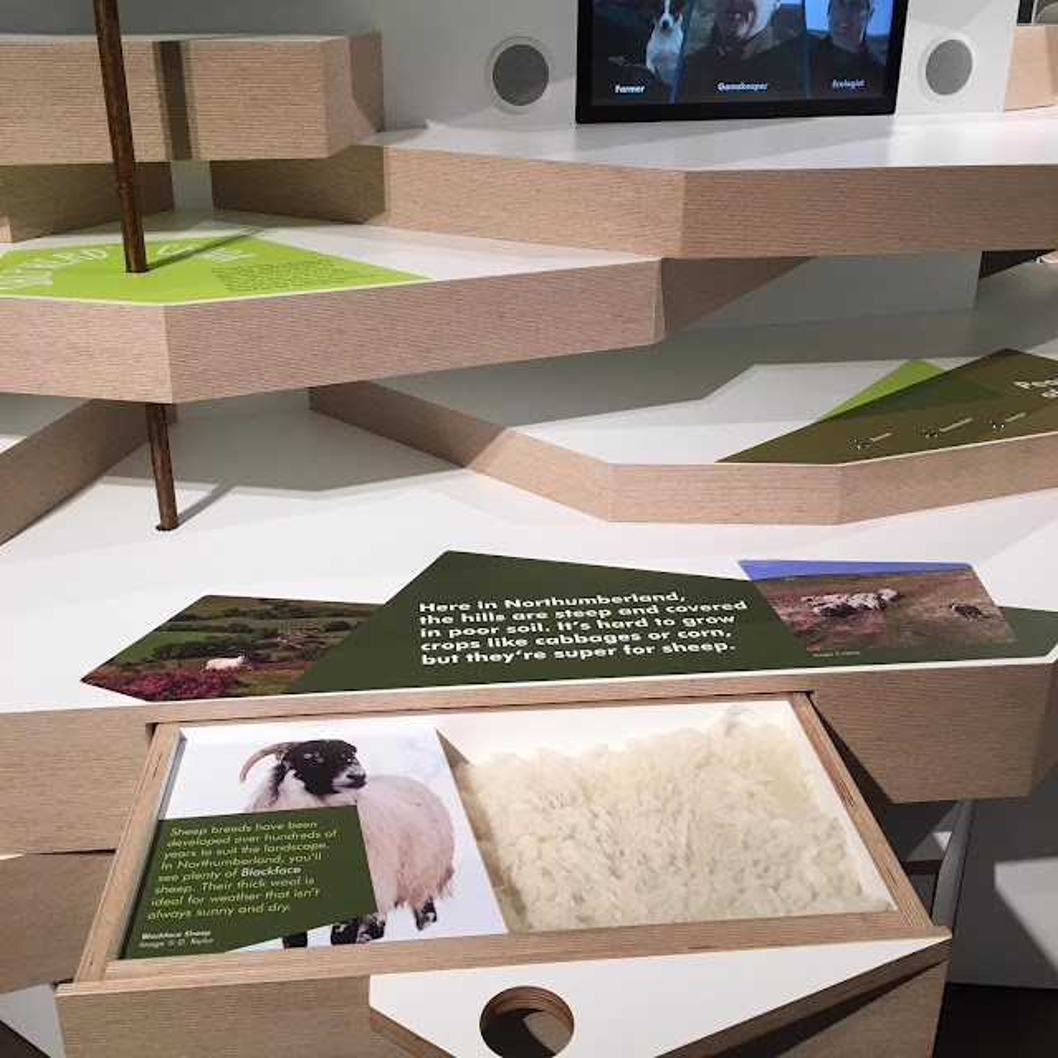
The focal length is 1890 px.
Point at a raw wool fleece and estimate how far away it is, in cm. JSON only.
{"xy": [660, 834], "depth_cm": 152.5}
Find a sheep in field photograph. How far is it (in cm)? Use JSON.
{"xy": [880, 605], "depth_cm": 180.5}
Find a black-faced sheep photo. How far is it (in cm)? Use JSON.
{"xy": [382, 802], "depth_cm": 153.8}
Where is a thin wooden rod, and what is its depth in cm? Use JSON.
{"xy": [162, 467], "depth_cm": 194.9}
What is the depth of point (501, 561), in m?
1.905
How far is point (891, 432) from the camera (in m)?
2.090
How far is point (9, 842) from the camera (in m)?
1.680
